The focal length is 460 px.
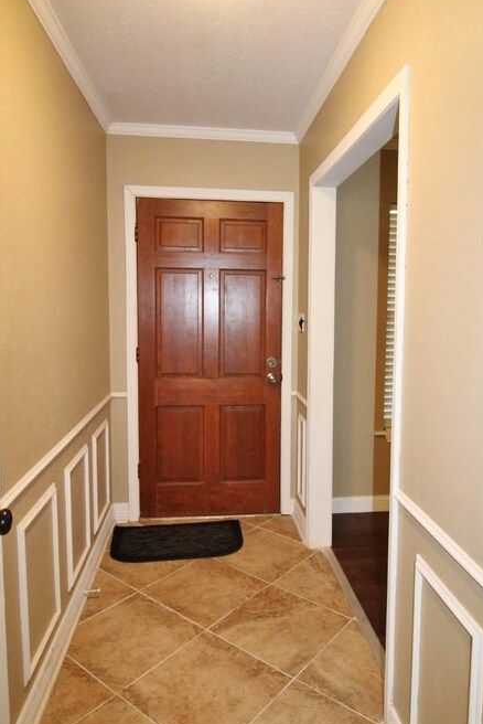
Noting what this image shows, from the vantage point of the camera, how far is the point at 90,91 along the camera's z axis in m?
2.33

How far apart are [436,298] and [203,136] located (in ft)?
7.34

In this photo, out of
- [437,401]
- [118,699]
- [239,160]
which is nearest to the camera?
[437,401]

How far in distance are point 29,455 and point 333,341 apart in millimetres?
1764

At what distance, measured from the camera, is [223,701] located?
174 cm

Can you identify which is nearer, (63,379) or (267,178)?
(63,379)

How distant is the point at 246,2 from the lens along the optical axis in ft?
5.26

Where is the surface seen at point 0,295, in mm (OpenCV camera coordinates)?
(-713, -203, 1389)

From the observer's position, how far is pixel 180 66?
2076mm

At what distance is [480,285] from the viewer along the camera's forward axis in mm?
998

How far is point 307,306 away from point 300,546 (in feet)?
4.79

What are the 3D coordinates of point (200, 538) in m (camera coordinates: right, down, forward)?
(-0.25, 1.08, 2.92)

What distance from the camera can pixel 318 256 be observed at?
8.49 ft

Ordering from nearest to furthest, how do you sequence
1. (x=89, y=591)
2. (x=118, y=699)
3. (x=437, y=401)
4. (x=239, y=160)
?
(x=437, y=401) → (x=118, y=699) → (x=89, y=591) → (x=239, y=160)

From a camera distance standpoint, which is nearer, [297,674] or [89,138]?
[297,674]

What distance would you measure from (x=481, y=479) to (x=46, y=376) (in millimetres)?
1516

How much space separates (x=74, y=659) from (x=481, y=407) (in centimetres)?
190

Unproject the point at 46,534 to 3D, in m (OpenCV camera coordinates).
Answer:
(-0.75, 0.66, 1.84)

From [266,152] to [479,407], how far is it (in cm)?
245

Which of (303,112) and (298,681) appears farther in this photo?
(303,112)

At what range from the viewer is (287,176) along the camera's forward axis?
117 inches

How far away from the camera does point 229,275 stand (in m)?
3.02

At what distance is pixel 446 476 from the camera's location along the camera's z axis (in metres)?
1.16
